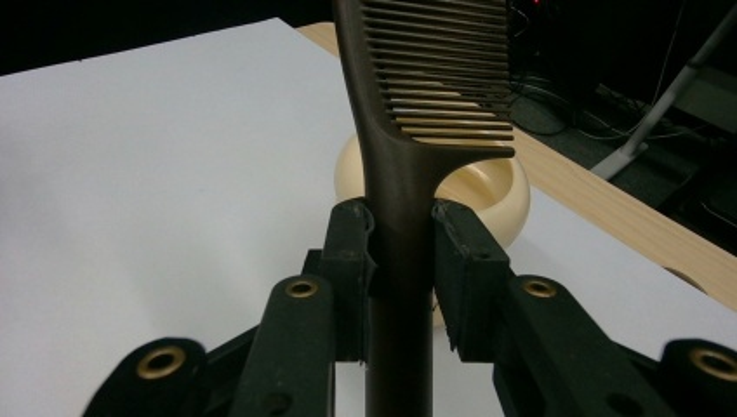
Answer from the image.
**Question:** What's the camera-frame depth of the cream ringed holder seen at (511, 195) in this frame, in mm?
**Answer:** Roughly 180 millimeters.

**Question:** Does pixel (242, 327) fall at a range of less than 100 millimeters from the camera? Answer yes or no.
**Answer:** no

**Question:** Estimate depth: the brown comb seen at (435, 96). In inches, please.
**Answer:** The camera is 3.9 inches from the brown comb seen at (435, 96).

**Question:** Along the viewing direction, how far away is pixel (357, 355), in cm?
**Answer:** That's 7.7 centimeters.

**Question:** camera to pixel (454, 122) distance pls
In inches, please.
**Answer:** Maybe 4.0 inches.

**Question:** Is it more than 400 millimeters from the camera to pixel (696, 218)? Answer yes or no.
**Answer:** yes

